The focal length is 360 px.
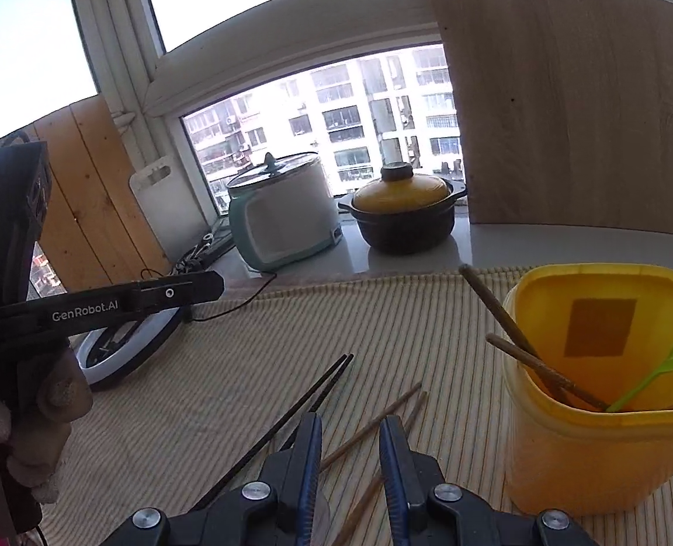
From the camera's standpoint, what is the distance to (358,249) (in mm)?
584

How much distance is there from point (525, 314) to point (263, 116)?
2.252 ft

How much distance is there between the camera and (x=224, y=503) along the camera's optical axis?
0.217 ft

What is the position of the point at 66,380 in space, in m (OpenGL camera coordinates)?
(-0.141, -0.049, -0.141)

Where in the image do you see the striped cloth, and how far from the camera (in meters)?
(202, 390), 0.381 meters

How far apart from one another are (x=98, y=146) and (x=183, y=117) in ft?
0.749

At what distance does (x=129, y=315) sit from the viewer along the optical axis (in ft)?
0.484

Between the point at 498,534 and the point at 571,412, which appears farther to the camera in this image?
the point at 571,412

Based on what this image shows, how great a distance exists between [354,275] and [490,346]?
0.747ft

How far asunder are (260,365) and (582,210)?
53.5cm

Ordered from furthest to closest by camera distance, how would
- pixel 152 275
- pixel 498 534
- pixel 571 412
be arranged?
pixel 152 275, pixel 571 412, pixel 498 534

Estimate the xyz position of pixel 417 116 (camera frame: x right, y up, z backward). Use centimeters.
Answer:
(14.7, 29.6, -61.4)

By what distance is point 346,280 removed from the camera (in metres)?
0.499

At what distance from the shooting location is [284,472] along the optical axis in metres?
0.083

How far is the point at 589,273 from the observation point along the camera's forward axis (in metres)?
0.179

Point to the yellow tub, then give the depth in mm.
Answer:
(617, 448), 104 mm

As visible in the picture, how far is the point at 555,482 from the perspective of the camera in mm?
140

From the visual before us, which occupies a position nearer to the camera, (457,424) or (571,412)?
(571,412)

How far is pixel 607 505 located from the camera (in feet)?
0.469
